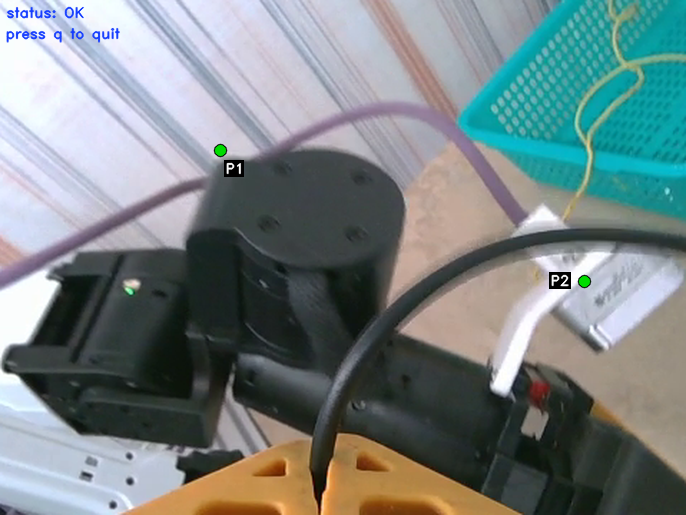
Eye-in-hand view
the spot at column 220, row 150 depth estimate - 67.8 centimeters
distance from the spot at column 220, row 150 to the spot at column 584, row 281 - 54.5 centimeters
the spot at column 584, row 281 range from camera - 20.6 centimeters
